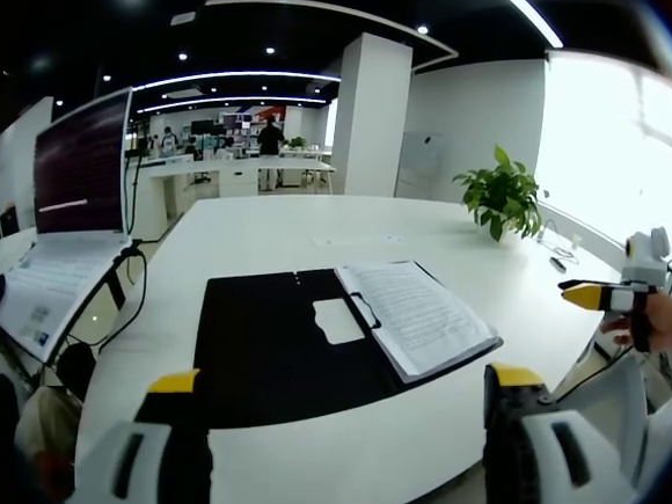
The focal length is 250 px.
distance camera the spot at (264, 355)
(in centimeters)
30.5 cm
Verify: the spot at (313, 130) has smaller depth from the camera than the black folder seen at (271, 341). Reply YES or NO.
NO
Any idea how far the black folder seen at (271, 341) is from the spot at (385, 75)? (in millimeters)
3184 mm
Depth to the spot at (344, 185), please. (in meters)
2.939 m
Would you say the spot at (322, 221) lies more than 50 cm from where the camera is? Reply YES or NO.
YES
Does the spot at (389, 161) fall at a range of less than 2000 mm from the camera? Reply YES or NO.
NO
